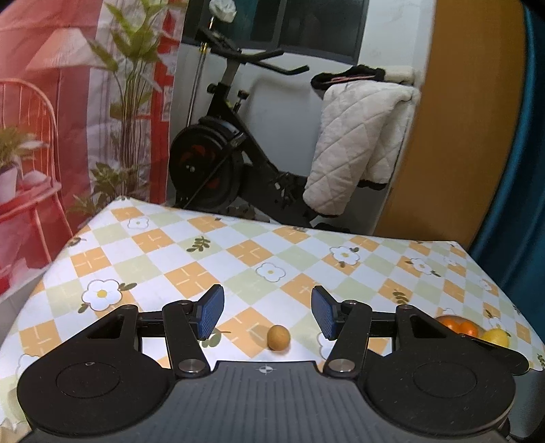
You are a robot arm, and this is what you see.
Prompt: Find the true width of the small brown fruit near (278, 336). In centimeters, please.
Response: 2.6 centimeters.

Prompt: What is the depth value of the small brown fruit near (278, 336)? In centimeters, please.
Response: 24.9 centimeters.

